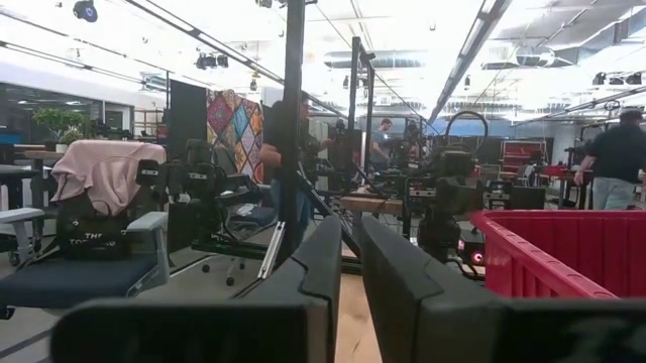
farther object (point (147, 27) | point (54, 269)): Point (147, 27)
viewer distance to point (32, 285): 1.35 m
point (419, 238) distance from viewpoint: 0.74 m
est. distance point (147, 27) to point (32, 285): 5.02 m
